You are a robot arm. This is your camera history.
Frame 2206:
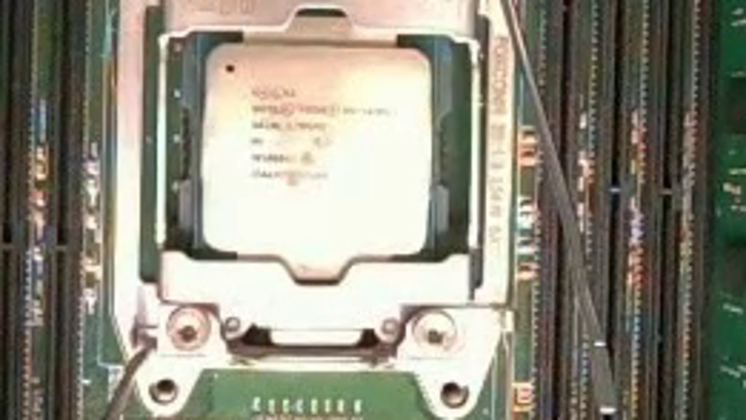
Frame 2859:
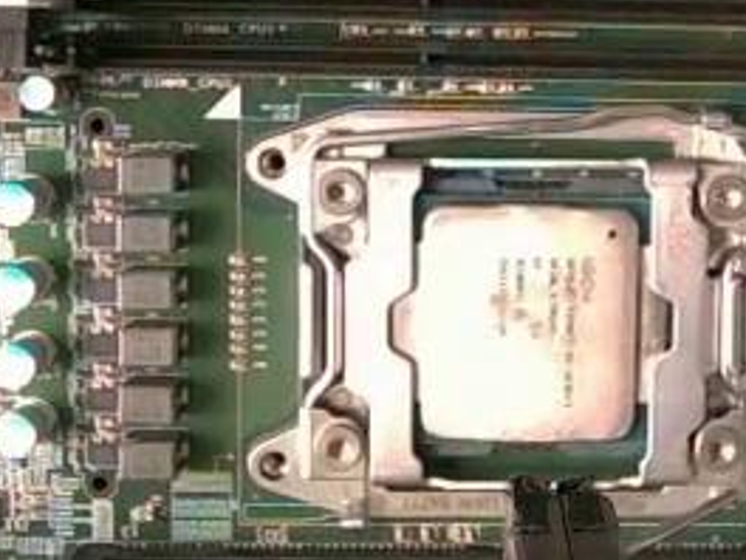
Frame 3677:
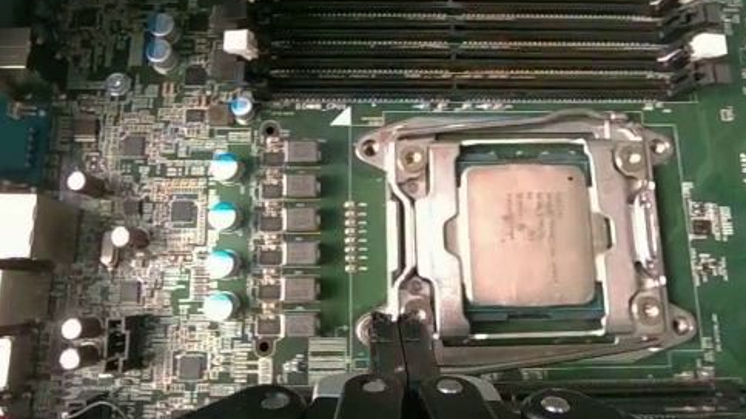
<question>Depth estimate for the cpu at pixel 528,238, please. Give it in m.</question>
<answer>0.185 meters</answer>
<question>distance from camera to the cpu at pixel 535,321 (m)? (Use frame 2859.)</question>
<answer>0.202 meters</answer>
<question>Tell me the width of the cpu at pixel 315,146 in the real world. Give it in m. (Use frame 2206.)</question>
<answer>0.044 meters</answer>
